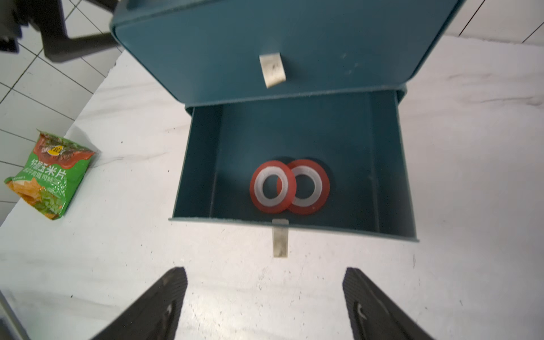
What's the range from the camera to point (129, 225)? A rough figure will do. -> approximately 33 cm
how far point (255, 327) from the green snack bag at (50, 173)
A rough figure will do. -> approximately 46 cm
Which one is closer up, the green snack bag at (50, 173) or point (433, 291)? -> point (433, 291)
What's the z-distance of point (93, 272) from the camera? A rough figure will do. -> approximately 32 cm
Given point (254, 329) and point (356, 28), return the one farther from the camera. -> point (254, 329)
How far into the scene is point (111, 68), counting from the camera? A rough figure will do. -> approximately 49 cm
